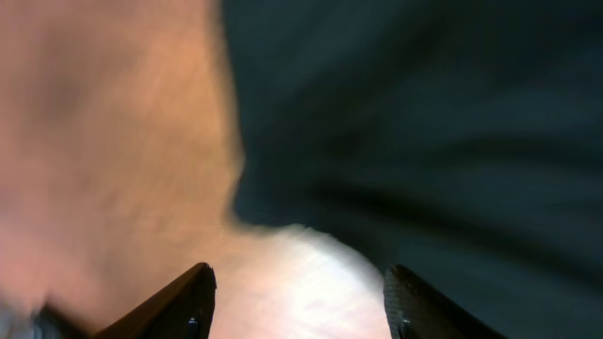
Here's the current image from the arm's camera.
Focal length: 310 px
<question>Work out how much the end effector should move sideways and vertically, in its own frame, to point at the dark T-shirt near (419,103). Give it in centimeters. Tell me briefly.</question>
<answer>Go 6.8 centimeters right and 3.3 centimeters up.</answer>
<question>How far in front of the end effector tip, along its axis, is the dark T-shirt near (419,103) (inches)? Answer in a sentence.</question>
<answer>For the fingertips to be even with the dark T-shirt near (419,103), the arm must advance 4.0 inches.</answer>
